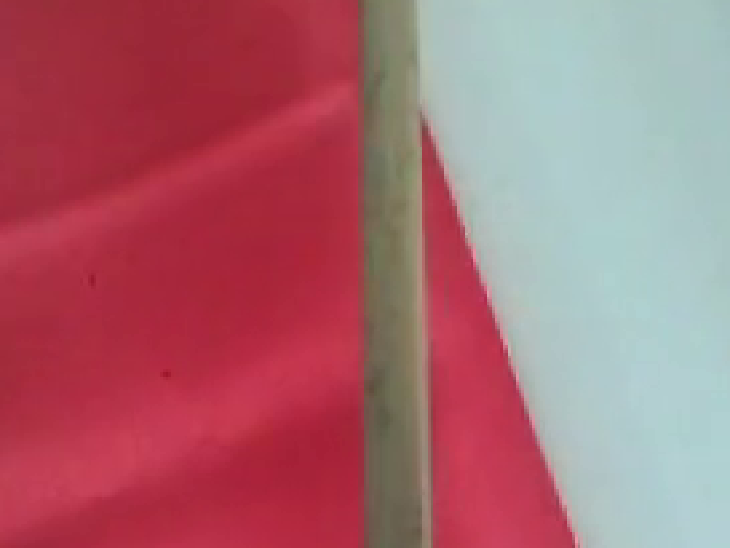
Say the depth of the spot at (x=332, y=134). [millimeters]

around 285 mm

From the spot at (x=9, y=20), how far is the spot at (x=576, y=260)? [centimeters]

around 13.5 cm

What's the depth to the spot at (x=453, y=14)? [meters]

around 0.298 m

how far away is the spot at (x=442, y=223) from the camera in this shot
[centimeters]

around 28.3 cm

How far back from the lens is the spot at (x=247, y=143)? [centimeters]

around 28.6 cm

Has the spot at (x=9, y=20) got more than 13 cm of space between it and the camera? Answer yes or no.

yes

